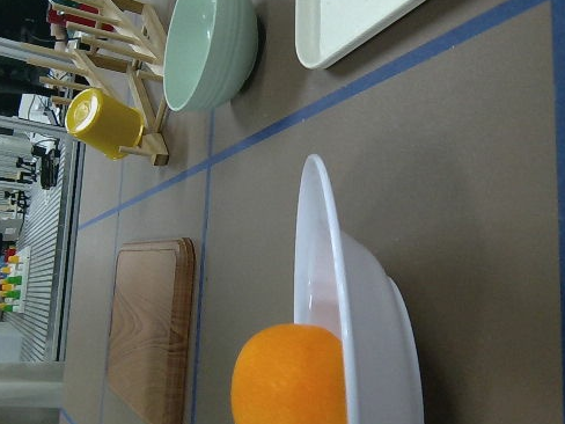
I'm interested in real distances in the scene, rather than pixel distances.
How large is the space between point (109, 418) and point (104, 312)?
179mm

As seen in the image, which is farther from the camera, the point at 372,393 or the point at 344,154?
the point at 344,154

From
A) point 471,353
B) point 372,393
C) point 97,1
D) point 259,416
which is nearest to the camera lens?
point 372,393

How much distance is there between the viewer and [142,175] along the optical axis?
79.0cm

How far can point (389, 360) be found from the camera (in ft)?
0.56

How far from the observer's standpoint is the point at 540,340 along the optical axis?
0.21 m

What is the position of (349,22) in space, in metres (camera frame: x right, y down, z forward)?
(0.045, -0.127, 0.358)

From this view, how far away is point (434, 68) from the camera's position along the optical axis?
285 mm

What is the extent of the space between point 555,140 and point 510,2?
0.07 meters

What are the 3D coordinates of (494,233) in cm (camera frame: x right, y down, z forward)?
(9.5, 1.0, 23.6)

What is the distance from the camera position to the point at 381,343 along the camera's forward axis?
0.17 m

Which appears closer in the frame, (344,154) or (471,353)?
(471,353)

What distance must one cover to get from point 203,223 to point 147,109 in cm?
28.7

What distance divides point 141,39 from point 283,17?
1.055 ft

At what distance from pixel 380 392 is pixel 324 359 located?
0.171 feet

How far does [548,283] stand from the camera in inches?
8.28

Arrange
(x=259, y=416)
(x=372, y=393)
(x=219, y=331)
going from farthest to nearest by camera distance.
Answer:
(x=219, y=331) → (x=259, y=416) → (x=372, y=393)

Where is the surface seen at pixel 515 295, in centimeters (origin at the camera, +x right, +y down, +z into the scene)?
(9.9, 3.6, 22.1)

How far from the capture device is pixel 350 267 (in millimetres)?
187

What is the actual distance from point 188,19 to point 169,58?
0.140ft

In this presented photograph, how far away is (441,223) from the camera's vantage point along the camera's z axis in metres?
0.27

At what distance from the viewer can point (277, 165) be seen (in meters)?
0.43

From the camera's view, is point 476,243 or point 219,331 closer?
point 476,243
